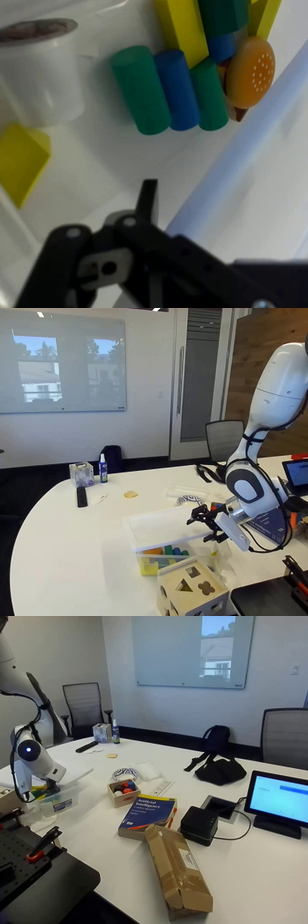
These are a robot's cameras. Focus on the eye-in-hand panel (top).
[request] For this image, determine the depth of pixel (55, 273). (in m)
[reply] ~0.090 metres
[request] What depth would a depth sensor at the camera report for the white cup at (44, 86)? (in m)
[reply] ~0.161 metres
[request] Say how far pixel (90, 195) is from the white cup at (44, 86). (in m)
[reply] ~0.115 metres
[request] depth of pixel (5, 237)
(in m)
[reply] ~0.223 metres
[request] Give the depth of pixel (90, 195) relative to the camera. (in m)
[reply] ~0.255 metres
[request] Please report the distance between the lens and pixel (162, 187). (in m)
[reply] ~0.308 metres
[request] Could you estimate how far pixel (70, 136) is from the camera? (in m)
[reply] ~0.226 metres
[request] am i right that pixel (106, 117) is further from camera than pixel (73, 252)
[reply] yes
